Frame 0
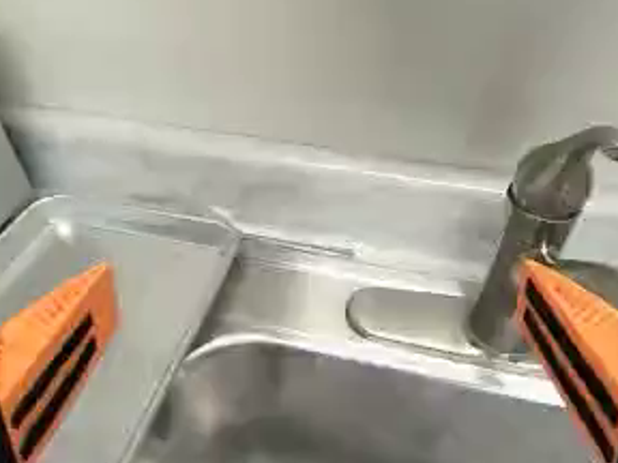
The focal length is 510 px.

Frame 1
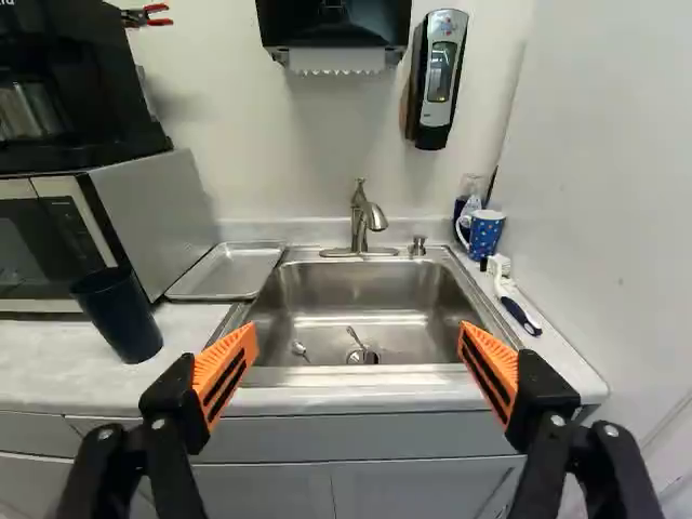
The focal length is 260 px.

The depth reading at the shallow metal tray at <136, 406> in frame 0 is 42 cm.
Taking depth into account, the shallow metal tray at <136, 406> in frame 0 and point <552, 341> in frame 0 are 35 cm apart.
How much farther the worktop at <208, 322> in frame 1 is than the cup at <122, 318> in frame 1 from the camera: 14 cm.
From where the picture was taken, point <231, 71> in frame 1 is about 70 cm away.
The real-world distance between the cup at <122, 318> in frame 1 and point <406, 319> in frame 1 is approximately 72 cm.
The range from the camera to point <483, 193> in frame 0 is 46 cm.
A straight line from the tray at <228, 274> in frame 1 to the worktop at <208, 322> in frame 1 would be 21 cm long.
